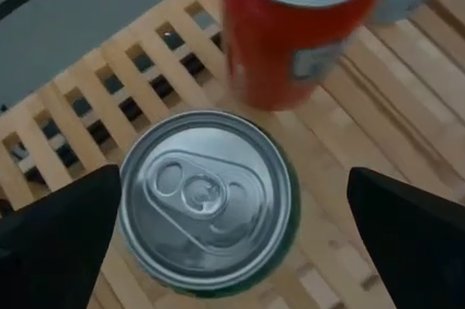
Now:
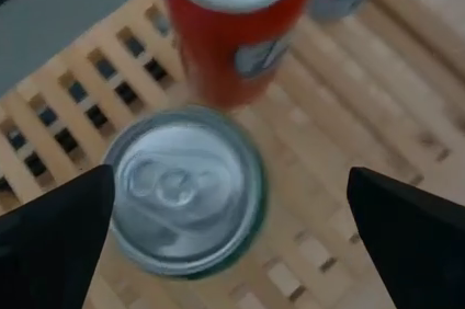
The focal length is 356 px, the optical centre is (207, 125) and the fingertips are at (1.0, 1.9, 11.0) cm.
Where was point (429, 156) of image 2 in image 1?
out of view
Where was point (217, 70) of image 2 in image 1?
[267, 70]
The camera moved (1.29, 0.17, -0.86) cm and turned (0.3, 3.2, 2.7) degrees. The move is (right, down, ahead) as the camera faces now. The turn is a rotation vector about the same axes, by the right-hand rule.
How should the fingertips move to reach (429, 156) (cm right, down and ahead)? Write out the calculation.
In image 1: out of view, so can't triangulate
Depth by eye ≈ 23.9 cm
Right of the camera ≈ 15.1 cm
Down from the camera ≈ 2.1 cm
From the fingertips = (right, down, depth) − fingertips = (15.1, 2.1, 23.9) − (1.0, 1.9, 11.0) = (14.1, 0.2, 12.9) cm
Between the fingers? no
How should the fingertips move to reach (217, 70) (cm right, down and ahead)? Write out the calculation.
In image 1: (267, 70)
Lens distortion: small
With the camera's turn undone = (267, 70) rotated by (-0.3, -3.2, -2.7) degrees = (244, 70)
Shift in x = 244 − 217 = 27 px
Pixels from centre = 244 − 207 = 37 px
Depth = (focal length × move right − pixels from centre × move ahead) / shift = (356 × 1.29 − 37 × (-0.86)) / 27 = (459.24 − (-31.82)) / 27 = 491.06 / 27 = 18.2 cm
Right of the camera = (x − centre x) × depth / focal length = (217 − 207) × 18.2 / 356 = 0.5 cm
Down from the camera = (y − centre y) × depth / focal length = (70 − 125) × 18.2 / 356 = -2.8 cm
From the fingertips = (right, down, depth) − fingertips = (0.5, -2.8, 18.2) − (1.0, 1.9, 11.0) = (-0.5, -4.7, 7.2) cm
Between the fingers? no
